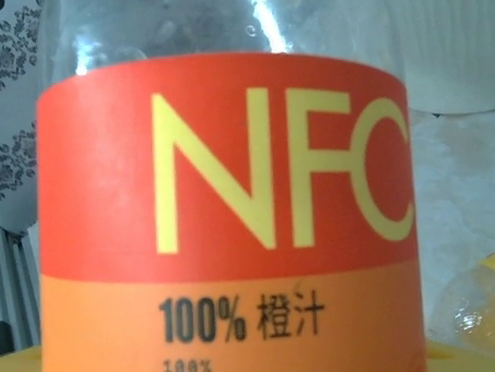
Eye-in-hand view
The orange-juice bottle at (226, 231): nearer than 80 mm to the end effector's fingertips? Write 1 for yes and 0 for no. 1
